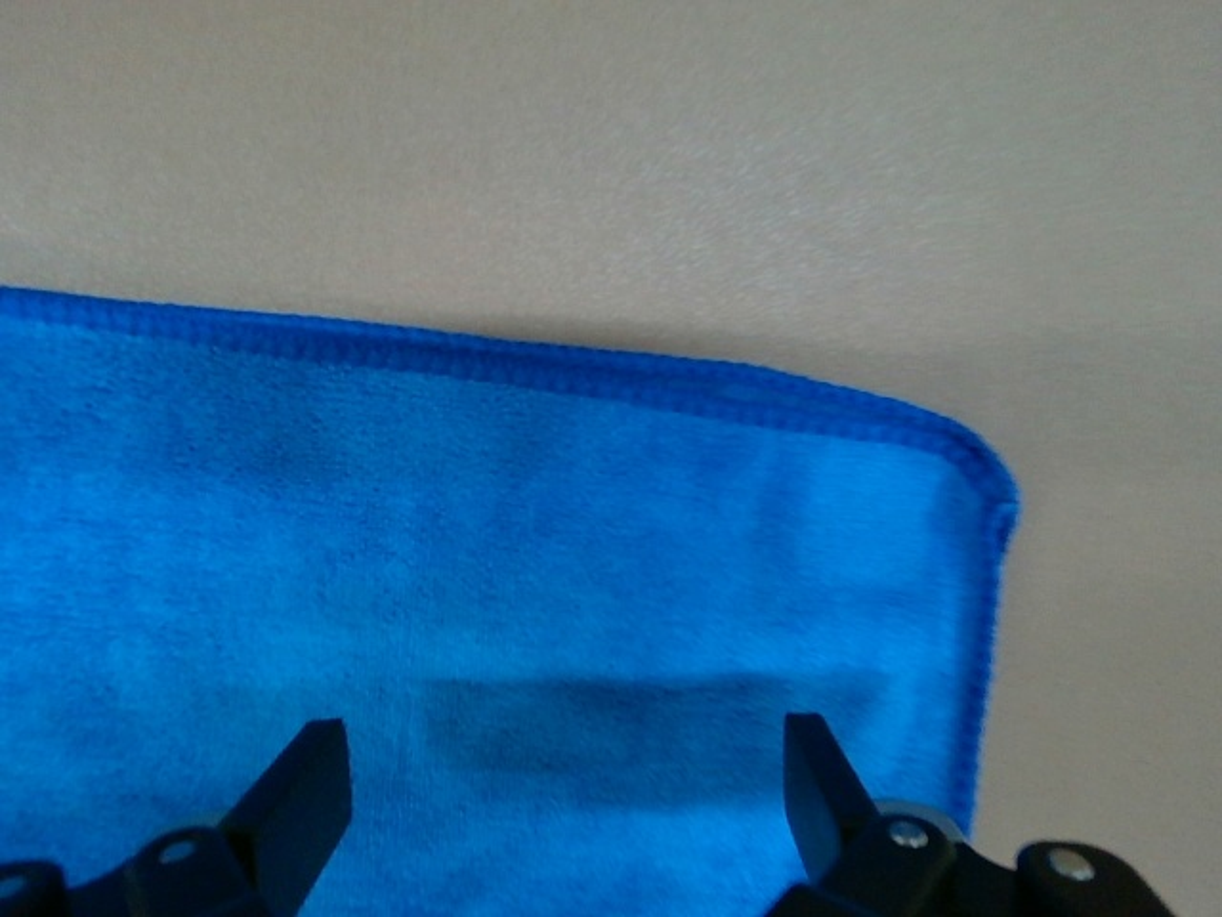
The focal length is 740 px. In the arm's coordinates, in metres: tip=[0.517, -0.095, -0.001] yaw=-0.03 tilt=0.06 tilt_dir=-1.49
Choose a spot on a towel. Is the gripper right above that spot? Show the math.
Towel: at (562, 574)
Spot straight below the gripper: (567, 730)
Offset right in the picture ≈ 0.000 m
Offset up in the picture ≈ 0.037 m
Picture right, in the arm's axes = (cos(yaw), sin(yaw)) = (cos(-0.03), sin(-0.03)) = (1.000, -0.030)
Picture up, in the arm's axes = (-sin(yaw), cos(yaw)) = (0.030, 1.000)
Move = offset right * picture right + offset up * picture up = 0.000 * (1.000, -0.030) + 0.037 * (0.030, 1.000) = (0.001, 0.037) m
Target = tip + move = (0.517, -0.095) + (0.001, 0.037) = (0.518, -0.058) m
Distance to move = sqrt(0.001^2 + 0.037^2) = 0.037 m
Lined up (within 0.02 m)? 0.037 >= 0.02, so no
